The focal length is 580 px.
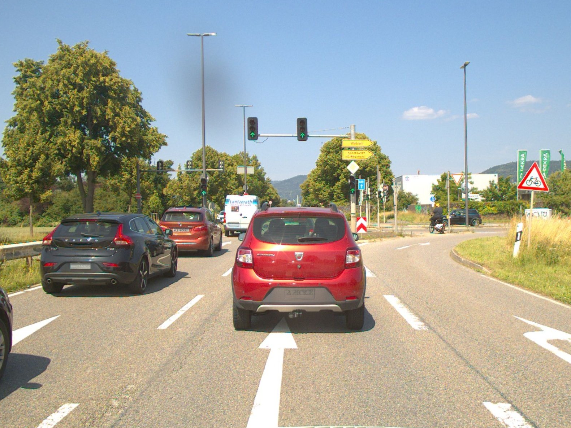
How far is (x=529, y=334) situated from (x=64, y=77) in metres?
52.7

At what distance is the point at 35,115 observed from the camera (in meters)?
52.0

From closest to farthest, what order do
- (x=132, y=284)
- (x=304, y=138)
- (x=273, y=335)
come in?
(x=273, y=335)
(x=132, y=284)
(x=304, y=138)

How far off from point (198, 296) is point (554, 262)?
9187mm

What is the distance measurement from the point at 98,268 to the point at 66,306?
2.52 ft

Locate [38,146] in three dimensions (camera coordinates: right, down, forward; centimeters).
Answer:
(-1927, -501, 4658)

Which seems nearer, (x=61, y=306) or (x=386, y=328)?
(x=386, y=328)

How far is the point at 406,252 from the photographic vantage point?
20944 millimetres

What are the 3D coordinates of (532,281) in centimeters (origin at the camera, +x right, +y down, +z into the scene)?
(512, 133, 1182)

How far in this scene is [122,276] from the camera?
1009 centimetres

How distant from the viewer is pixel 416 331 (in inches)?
290

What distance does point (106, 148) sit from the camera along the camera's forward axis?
2397 inches

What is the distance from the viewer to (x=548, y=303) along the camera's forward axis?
9.42m

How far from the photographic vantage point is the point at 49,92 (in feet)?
183

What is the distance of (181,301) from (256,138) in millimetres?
27746

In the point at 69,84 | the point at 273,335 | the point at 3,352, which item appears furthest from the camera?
the point at 69,84

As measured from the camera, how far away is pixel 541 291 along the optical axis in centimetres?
1081

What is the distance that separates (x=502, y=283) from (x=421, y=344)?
20.6ft

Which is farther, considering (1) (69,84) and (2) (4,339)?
(1) (69,84)

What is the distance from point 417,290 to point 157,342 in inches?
229

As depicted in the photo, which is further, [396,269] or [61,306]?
[396,269]

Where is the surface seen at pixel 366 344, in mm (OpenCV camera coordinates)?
(935, 1438, 6722)

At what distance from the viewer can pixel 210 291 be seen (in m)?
11.0
